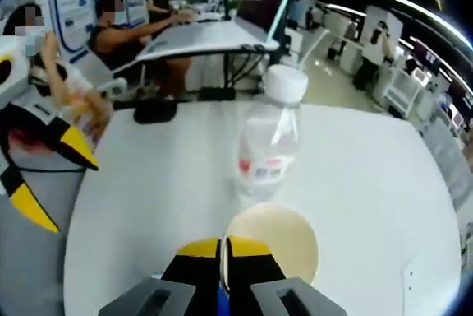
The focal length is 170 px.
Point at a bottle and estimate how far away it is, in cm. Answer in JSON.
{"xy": [269, 137], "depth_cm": 13.5}
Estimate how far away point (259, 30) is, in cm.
27.4
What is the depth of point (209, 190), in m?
0.244
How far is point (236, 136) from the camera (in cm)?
31.4
